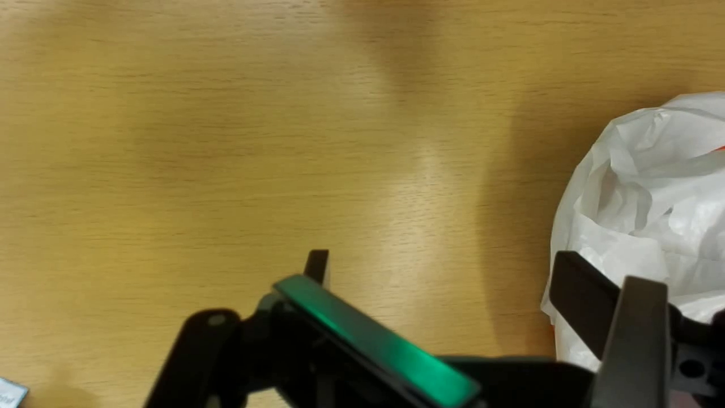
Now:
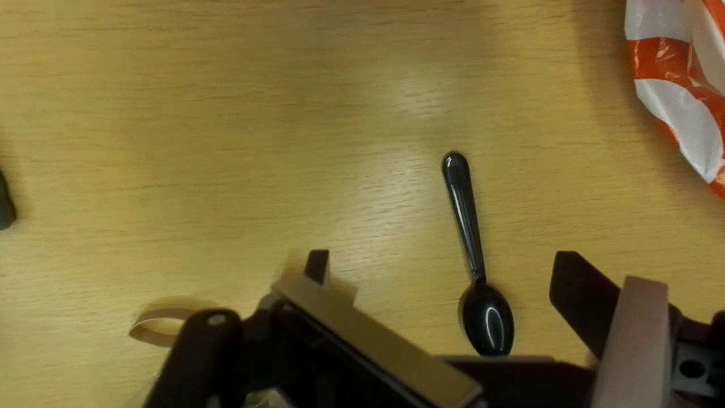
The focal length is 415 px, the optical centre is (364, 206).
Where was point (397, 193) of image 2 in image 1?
out of view
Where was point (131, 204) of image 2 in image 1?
out of view
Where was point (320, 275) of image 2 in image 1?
on the gripper
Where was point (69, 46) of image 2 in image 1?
hidden
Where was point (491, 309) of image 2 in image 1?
out of view
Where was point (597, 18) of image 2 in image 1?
hidden
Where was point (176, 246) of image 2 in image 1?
out of view
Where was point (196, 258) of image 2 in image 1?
out of view
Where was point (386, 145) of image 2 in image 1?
out of view
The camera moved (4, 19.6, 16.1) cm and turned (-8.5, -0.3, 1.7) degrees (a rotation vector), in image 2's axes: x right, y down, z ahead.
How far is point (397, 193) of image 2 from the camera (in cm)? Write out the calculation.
Match in image 1: out of view, so can't triangulate
Depth by eye ≈ 27.2 cm
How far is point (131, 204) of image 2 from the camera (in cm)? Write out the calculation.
Match in image 1: out of view, so can't triangulate
Depth by eye ≈ 26.5 cm
